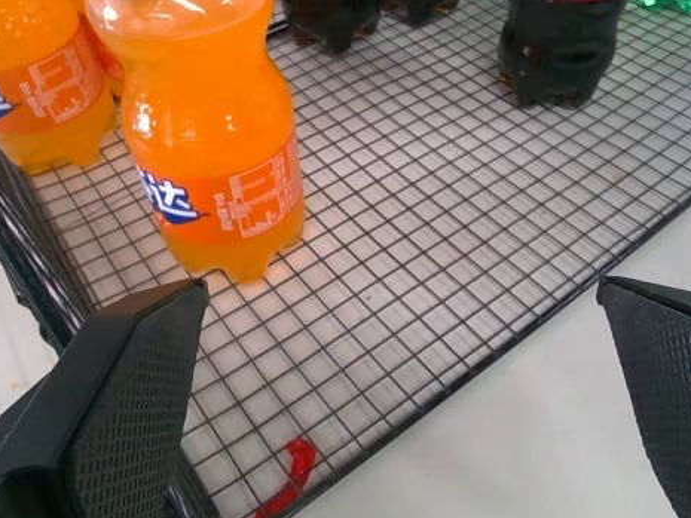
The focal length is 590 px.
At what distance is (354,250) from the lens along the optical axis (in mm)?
265

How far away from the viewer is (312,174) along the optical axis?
0.972ft

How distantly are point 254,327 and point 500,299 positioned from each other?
0.332 ft

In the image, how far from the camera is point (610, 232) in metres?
0.263

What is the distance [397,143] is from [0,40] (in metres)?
0.186

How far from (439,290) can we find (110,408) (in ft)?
0.630

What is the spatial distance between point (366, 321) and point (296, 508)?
0.077m

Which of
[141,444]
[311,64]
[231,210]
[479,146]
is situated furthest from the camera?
[311,64]

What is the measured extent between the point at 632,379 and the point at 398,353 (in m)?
0.140

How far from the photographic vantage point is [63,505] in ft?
0.201

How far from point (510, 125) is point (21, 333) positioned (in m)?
0.255

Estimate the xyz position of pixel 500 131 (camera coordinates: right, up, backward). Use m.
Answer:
(0.082, 0.068, -0.311)

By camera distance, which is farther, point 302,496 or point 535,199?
point 535,199

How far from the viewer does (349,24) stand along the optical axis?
34.1cm

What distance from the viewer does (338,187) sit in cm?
28.9

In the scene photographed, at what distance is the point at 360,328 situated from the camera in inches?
9.42

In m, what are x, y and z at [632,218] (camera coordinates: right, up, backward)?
(0.131, 0.018, -0.267)

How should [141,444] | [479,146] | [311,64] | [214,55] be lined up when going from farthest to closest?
[311,64] → [479,146] → [214,55] → [141,444]

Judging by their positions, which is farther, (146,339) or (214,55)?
(214,55)

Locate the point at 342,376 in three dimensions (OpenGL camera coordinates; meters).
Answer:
(-0.001, -0.045, -0.226)

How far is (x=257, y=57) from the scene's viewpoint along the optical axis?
0.189 metres

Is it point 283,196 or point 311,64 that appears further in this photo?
point 311,64

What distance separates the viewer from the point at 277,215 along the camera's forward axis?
0.229 metres
